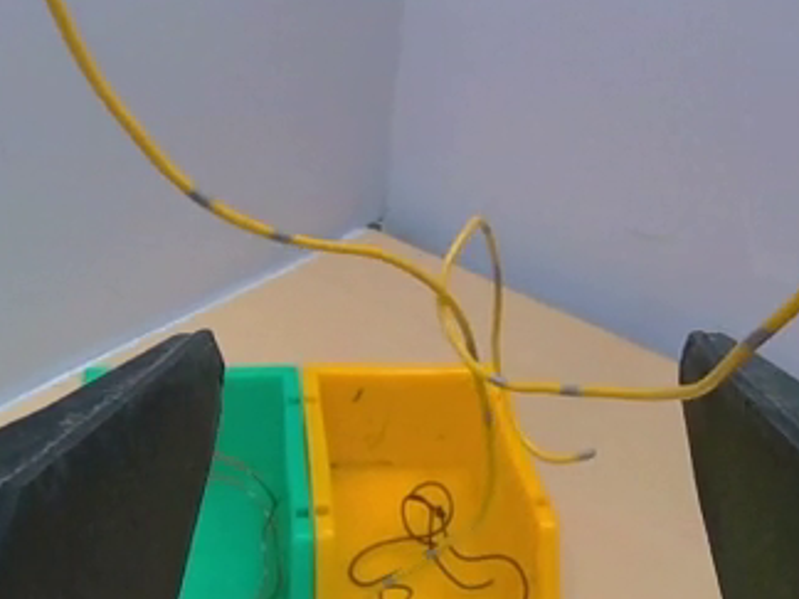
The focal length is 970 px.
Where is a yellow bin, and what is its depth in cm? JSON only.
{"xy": [395, 437], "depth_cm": 60.0}
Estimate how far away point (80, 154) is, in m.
0.62
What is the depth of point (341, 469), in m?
0.60
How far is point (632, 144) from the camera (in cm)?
76.9
